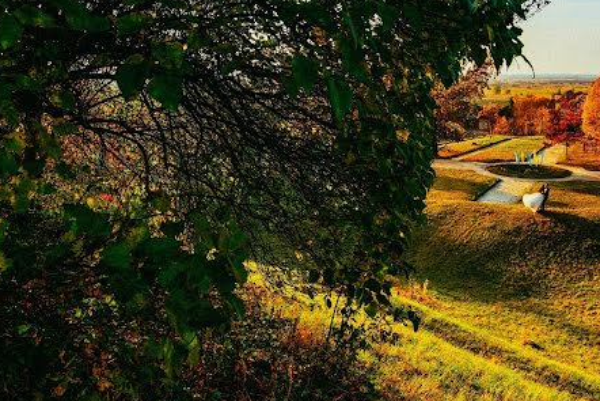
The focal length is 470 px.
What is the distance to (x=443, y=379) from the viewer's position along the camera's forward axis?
7.52 meters

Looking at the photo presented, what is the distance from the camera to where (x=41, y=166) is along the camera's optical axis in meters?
2.15

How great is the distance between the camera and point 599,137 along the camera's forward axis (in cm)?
3237

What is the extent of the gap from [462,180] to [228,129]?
2845 cm

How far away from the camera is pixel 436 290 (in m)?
17.9

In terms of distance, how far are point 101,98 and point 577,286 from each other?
60.4 ft

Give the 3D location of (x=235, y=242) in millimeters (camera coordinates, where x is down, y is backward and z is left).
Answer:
(116, -1581, 184)

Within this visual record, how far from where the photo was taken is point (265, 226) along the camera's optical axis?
13.5 ft

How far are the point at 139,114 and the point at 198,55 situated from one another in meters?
1.29

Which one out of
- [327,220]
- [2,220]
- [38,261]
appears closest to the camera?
[2,220]

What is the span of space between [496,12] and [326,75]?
1.54m

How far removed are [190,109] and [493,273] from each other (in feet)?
57.6

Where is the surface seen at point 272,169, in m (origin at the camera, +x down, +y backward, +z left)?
(-0.30, -4.19, 0.20)

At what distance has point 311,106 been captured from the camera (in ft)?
13.6

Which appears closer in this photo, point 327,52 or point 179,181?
point 327,52

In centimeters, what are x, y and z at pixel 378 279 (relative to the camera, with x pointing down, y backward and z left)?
(56, -356, -61)

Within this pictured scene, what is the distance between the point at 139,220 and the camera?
1.82 metres

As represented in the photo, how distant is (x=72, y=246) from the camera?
1.84m

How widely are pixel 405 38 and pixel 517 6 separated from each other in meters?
1.03

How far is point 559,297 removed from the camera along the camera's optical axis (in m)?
17.0

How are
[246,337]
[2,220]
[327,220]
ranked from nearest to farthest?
[2,220]
[327,220]
[246,337]

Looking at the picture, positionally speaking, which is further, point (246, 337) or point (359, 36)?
point (246, 337)
